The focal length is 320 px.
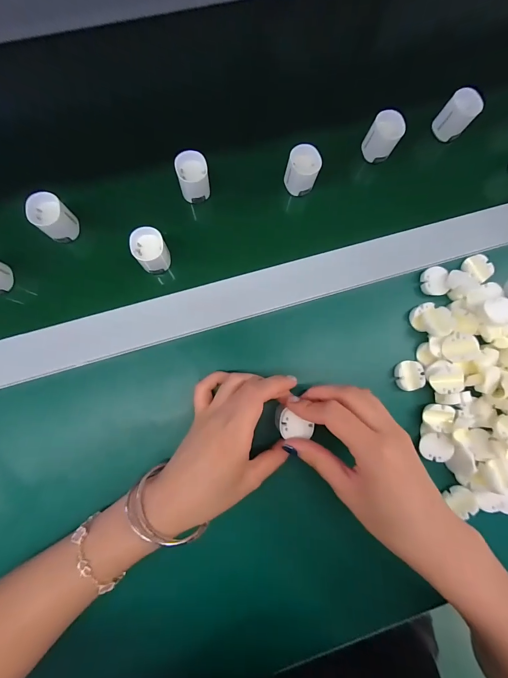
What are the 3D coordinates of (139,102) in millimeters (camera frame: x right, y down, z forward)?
(-212, -439, 586)

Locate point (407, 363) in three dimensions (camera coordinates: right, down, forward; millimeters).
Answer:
(143, 23, 295)

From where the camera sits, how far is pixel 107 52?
517 millimetres

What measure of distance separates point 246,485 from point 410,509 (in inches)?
4.48

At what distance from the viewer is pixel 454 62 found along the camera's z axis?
803mm

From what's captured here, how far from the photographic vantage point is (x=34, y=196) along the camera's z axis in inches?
10.71

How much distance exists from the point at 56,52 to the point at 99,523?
0.642 meters

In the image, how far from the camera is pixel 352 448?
209mm

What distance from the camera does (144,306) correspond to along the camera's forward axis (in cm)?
29.7

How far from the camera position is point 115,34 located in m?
0.510

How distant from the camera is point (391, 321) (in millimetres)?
310

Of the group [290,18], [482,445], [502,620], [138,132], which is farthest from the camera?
[290,18]

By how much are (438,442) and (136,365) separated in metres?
0.279

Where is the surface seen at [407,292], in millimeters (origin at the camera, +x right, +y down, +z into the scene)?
(152, -46, 313)

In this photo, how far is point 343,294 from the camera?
0.314 meters

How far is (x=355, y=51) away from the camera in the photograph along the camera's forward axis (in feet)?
2.997

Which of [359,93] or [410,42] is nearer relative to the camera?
[410,42]

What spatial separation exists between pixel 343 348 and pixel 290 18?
3.589 feet

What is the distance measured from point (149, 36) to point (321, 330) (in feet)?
1.968

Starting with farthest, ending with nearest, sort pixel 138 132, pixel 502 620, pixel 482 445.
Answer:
pixel 138 132 → pixel 482 445 → pixel 502 620

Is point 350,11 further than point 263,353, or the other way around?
point 350,11

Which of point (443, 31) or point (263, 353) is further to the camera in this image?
point (443, 31)

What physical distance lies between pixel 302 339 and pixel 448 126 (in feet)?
0.885
